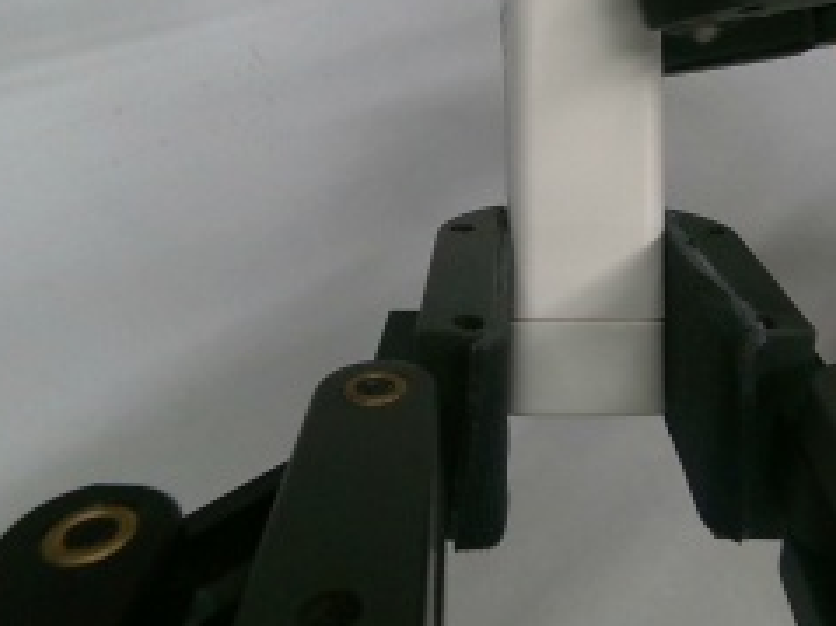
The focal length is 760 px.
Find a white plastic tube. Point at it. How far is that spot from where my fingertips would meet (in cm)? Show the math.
Where the fingertips would meet: pixel (596, 283), depth ≈ 11.2 cm
White plastic tube: pixel (582, 57), depth ≈ 8.7 cm
Ahead = object depth - fingertip depth = 8.7 - 11.2 = -2.5 cm
Right of the fingertips ≈ -0.4 cm
Down from the fingertips ≈ -2.6 cm
Straight-line distance = √(ahead² + right² + down²) = √((-2.5)² + (-0.4)² + (-2.6)²) = 3.6 cm
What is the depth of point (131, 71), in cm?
15.8
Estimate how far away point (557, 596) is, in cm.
14.0
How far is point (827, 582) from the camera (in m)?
0.067
